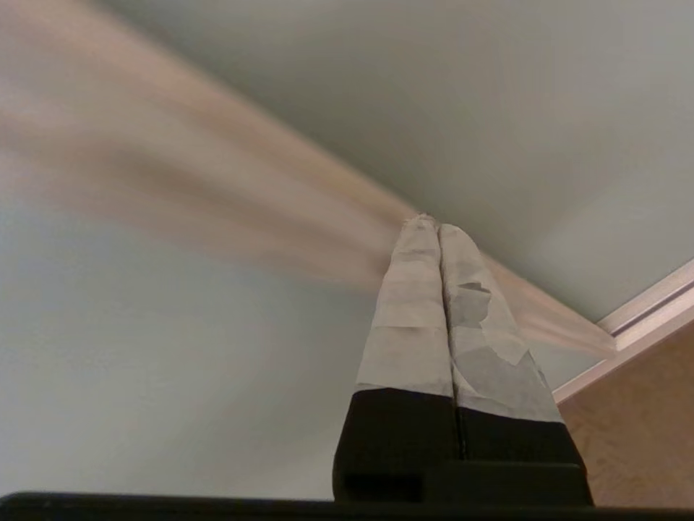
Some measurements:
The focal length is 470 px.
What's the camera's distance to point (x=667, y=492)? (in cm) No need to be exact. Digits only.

58

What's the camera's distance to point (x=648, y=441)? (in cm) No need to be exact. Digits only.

61

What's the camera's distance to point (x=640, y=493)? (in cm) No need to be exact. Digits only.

60

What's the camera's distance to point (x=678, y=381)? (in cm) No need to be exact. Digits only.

60

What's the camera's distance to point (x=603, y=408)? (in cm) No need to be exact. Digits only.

65

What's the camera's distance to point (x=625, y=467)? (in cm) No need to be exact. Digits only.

61

